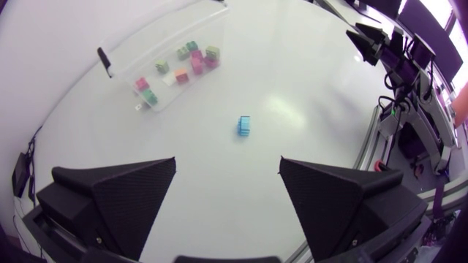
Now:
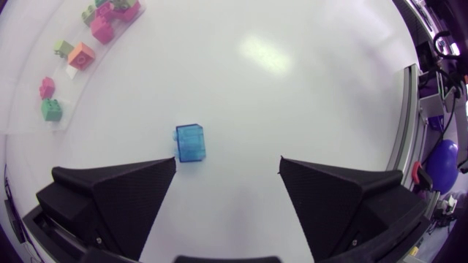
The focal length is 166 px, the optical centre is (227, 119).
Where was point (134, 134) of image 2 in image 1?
[209, 120]
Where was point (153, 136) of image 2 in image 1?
[220, 123]
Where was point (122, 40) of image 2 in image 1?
[205, 76]
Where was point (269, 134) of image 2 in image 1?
[274, 130]
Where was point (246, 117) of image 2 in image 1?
[265, 121]
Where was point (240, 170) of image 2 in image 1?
[260, 143]
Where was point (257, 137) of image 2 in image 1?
[269, 130]
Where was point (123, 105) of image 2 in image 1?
[205, 107]
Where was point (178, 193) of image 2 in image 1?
[227, 151]
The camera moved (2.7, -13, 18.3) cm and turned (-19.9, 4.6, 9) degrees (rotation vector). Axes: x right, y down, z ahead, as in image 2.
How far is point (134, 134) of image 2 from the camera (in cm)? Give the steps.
Match in image 1: (209, 120)
Lens distortion: too large to triangulate
Depth ~ 16.3 cm
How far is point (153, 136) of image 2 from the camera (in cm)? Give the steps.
Match in image 1: (220, 123)
Lens distortion: too large to triangulate
Depth ~ 16.3 cm
